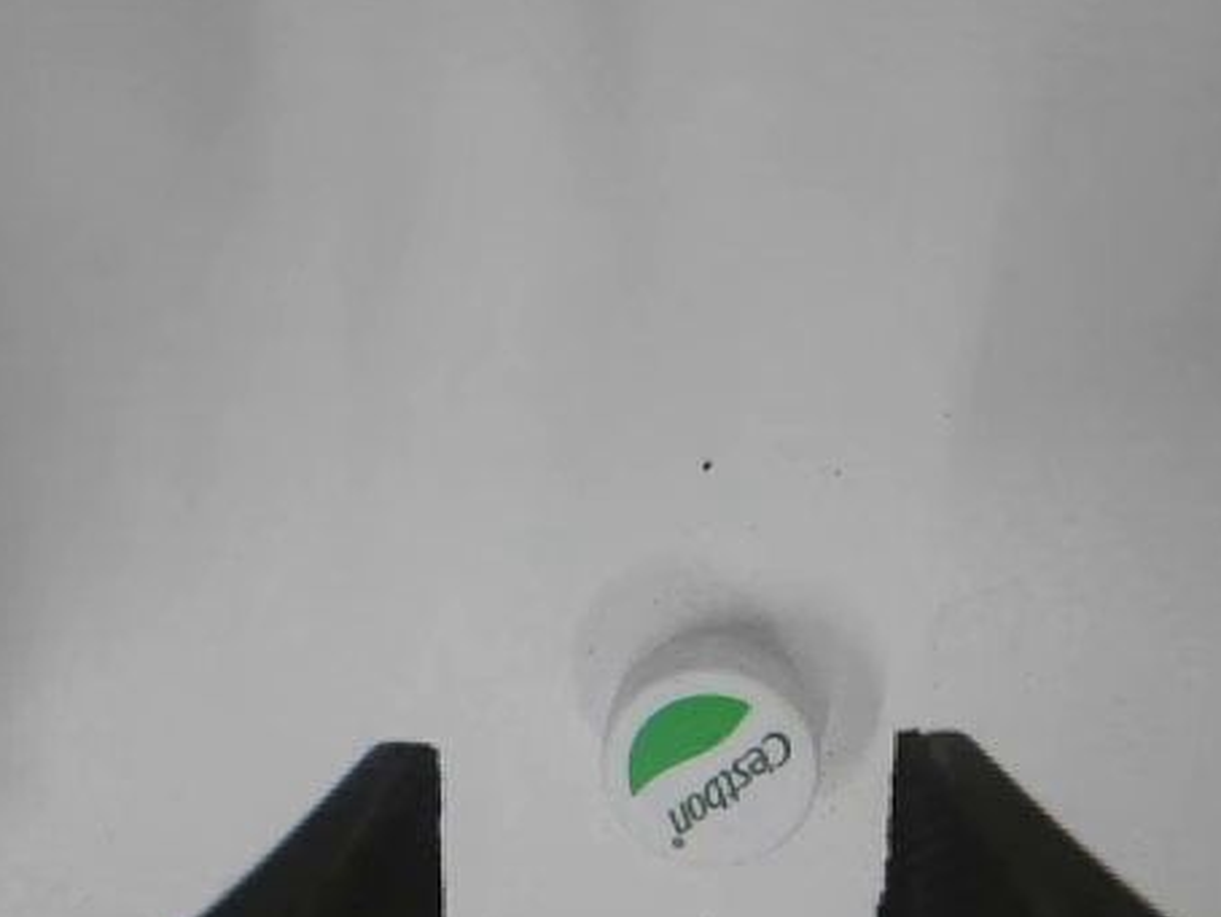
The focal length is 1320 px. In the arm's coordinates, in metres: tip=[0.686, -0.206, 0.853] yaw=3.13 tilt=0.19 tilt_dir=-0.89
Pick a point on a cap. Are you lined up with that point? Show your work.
Cap: pixel (719, 748)
Spot straight below the gripper: (717, 606)
Error right in the image ≈ 0.001 m
Error up in the image ≈ -0.017 m
Image right, in the arm's axes = (cos(yaw), sin(yaw)) = (cos(3.13), sin(3.13)) = (-1.000, 0.012)
Image up, in the arm's axes = (-sin(yaw), cos(yaw)) = (-0.012, -1.000)
Move = error right × image right + error up × image up = 0.001 × (-1.000, 0.012) + (-0.017) × (-0.012, -1.000) = (-0.001, 0.017) m
New position = tip + move = (0.686, -0.206) + (-0.001, 0.017) = (0.685, -0.189) m
Length of the move = √((-0.001)² + 0.017²) = 0.017 m
Lined up (within 0.02 m)? 0.017 < 0.02, so yes
